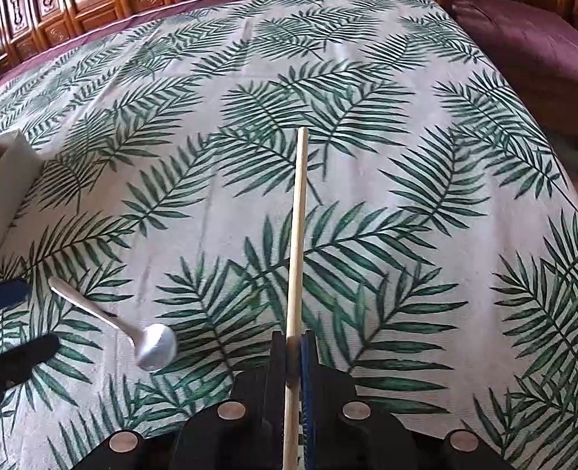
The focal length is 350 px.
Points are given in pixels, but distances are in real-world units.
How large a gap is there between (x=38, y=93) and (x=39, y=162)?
29.8 cm

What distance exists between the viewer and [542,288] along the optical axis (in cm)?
17.2

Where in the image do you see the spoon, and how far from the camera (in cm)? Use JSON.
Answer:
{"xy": [152, 345], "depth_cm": 18.0}

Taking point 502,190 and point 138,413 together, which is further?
point 502,190

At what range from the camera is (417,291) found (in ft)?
0.604

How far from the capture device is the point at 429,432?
139 millimetres

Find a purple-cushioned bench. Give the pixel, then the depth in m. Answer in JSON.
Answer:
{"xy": [547, 42], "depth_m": 0.563}

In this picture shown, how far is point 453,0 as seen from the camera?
549mm

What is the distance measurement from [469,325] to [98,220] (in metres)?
0.274

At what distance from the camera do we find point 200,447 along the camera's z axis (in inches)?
2.50

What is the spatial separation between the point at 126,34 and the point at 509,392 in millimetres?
757

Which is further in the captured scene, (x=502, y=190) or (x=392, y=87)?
(x=392, y=87)

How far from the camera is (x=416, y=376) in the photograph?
6.19 inches

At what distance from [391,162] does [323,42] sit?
0.228 meters

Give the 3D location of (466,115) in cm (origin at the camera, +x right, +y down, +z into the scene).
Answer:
(16.0, -11.1, 27.2)

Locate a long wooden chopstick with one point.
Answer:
[296, 239]

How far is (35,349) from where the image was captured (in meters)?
0.136

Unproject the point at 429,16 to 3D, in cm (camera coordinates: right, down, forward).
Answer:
(21.4, -34.3, 42.6)

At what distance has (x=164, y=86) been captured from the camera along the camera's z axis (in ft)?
1.185

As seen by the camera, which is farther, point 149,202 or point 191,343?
point 149,202

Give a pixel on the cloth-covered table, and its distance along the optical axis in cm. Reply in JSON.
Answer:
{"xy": [407, 104], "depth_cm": 28.5}
